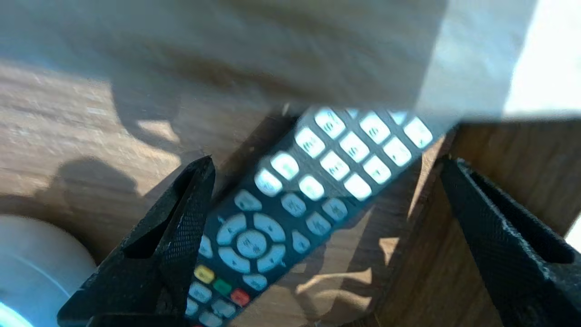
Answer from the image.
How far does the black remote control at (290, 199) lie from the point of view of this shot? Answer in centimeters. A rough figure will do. 12cm
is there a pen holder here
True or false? false
